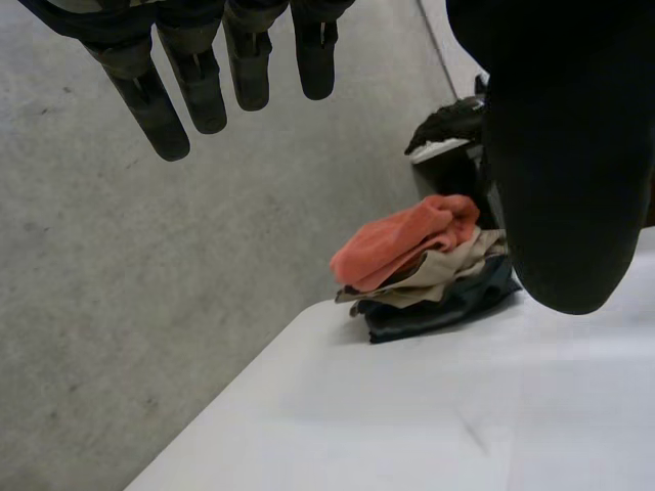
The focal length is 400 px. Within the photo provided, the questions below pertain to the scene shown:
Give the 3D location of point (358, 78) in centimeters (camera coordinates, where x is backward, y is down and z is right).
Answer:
(-155.2, -66.3, 11.7)

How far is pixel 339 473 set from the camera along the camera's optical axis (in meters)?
0.414

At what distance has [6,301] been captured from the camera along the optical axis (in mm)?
539

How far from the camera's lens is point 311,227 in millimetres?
1097

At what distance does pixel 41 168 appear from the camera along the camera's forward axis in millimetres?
611

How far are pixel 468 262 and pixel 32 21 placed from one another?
794 millimetres

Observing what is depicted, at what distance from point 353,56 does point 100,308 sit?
1.343 m

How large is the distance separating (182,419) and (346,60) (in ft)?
4.384

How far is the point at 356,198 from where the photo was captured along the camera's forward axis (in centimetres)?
131.8

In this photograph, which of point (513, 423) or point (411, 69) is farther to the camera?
point (411, 69)

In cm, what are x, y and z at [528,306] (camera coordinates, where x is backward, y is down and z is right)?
(-54.3, 7.8, 27.2)

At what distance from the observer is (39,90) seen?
0.638 meters

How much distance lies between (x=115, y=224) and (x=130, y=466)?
38.6cm

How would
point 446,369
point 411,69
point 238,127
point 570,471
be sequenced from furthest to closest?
1. point 411,69
2. point 238,127
3. point 446,369
4. point 570,471

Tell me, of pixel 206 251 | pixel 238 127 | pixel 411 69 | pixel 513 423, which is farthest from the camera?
pixel 411 69

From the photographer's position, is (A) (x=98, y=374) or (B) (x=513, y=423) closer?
(B) (x=513, y=423)

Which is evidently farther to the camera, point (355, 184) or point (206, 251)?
point (355, 184)

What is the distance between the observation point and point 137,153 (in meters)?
0.744

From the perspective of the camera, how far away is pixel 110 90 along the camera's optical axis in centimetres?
73.2

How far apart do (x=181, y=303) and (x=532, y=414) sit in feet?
1.945

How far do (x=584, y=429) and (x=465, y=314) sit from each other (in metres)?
0.241

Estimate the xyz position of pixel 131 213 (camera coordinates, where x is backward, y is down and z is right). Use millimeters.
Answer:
(-707, -63, -348)

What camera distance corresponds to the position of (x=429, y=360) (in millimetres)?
532
